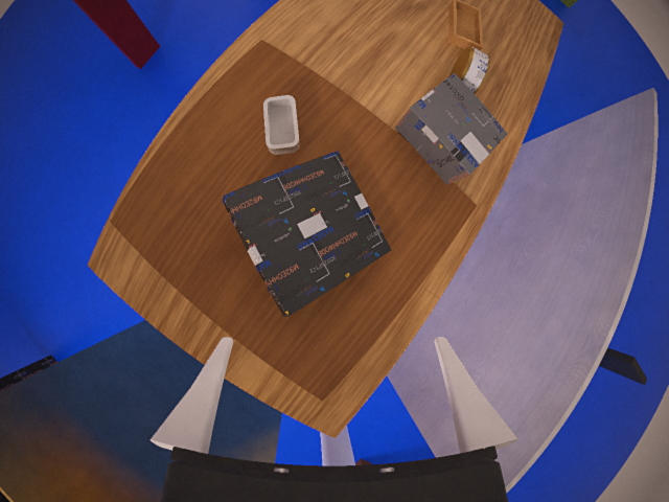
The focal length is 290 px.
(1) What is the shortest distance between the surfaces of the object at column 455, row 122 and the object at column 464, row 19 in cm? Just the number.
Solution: 13.0
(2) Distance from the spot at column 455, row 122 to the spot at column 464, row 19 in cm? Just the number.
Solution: 30.4
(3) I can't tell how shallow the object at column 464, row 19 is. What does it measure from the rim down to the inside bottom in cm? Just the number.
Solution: 1.8
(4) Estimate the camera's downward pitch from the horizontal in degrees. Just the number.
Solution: 85
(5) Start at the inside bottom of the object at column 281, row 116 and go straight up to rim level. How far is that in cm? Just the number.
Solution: 2.0
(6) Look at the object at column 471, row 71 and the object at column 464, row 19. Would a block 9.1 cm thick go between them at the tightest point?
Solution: nope
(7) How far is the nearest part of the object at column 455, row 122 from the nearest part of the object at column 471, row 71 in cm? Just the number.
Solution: 0.6
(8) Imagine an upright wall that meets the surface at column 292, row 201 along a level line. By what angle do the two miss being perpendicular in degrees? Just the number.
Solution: 23
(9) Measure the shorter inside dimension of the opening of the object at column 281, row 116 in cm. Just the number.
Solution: 3.3
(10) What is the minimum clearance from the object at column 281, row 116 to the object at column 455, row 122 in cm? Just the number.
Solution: 14.0
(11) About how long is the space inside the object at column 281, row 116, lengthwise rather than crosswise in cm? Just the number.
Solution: 6.8
